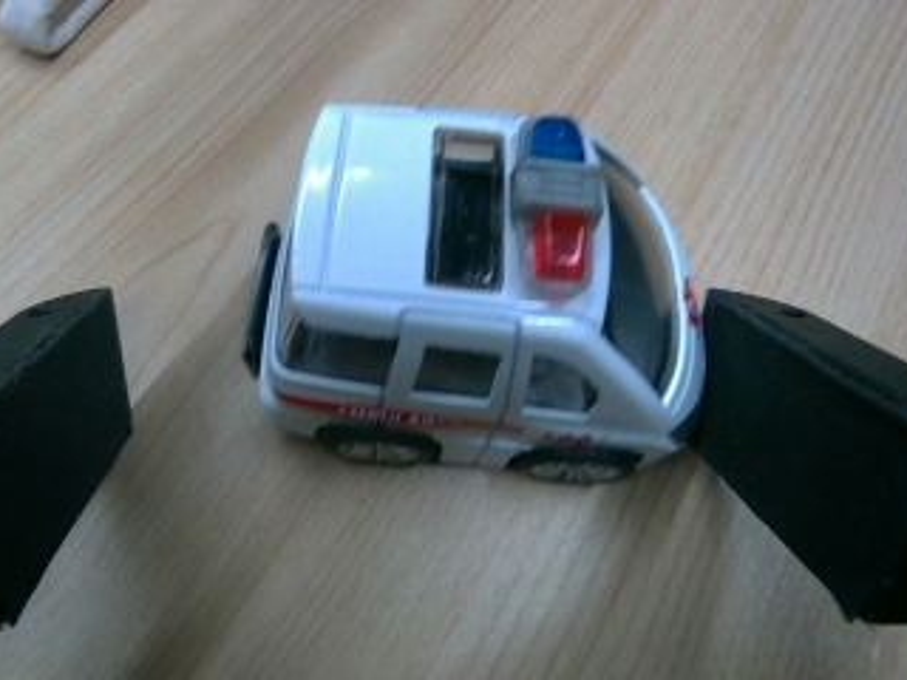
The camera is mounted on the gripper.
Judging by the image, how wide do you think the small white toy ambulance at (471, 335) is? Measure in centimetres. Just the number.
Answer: 6.2
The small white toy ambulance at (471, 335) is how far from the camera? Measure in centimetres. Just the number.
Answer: 7.6
